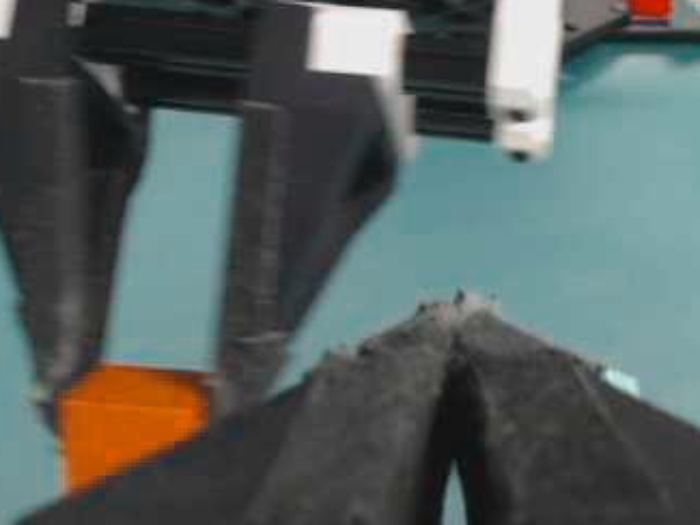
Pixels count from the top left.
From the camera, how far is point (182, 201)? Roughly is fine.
The camera depth at point (182, 201) is 63 cm.
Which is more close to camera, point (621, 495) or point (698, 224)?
Looking at point (621, 495) and point (698, 224), the camera sits closer to point (621, 495).
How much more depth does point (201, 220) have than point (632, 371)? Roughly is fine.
Relative to the camera, point (201, 220) is deeper than point (632, 371) by 9 cm.
